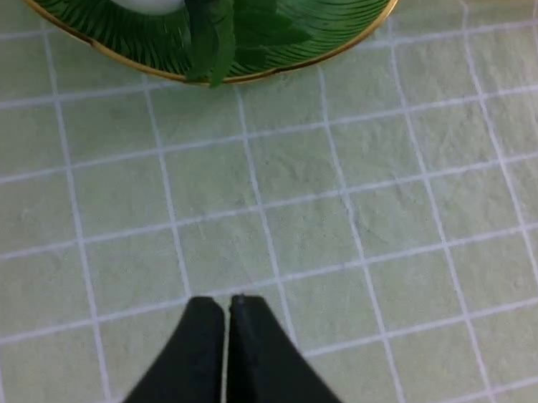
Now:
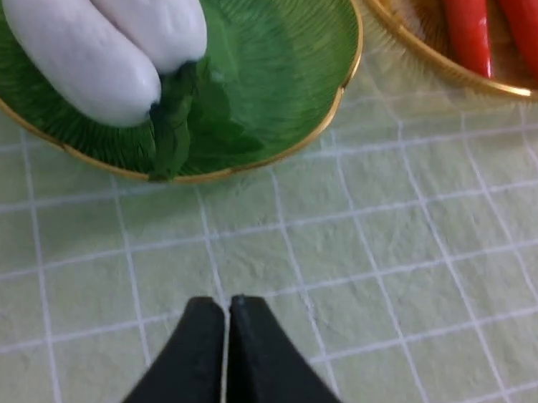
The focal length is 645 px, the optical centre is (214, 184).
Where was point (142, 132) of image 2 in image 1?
[175, 19]
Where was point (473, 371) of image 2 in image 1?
[518, 280]
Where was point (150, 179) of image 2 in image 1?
[188, 80]
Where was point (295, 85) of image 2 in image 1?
out of view
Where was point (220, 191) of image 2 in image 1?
[259, 85]
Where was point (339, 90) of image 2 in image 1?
out of view
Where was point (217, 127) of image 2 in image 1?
[259, 13]
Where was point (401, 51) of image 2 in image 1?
out of view
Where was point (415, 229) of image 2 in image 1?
[470, 128]
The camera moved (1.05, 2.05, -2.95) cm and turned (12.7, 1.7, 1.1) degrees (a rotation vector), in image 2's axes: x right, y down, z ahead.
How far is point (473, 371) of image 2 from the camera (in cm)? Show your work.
In image 1: (518, 280)
Lens distortion: small
Without the rotation = (518, 280) rotated by (-12.7, -1.7, -1.1) degrees = (515, 425)
Parallax in y = 425 - 371 = 54 px
Pixels from centre = 425 - 184 = 241 px
Depth = (focal length * move down - pixels from centre * move ahead) / parallax = (645 * 2.05 - 241 * (-2.95)) / 54 = (1322.25 - (-710.95)) / 54 = 2033.2 / 54 = 37.7 cm
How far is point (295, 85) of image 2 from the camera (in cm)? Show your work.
In image 1: out of view, so can't triangulate
Depth by eye ≈ 43.6 cm
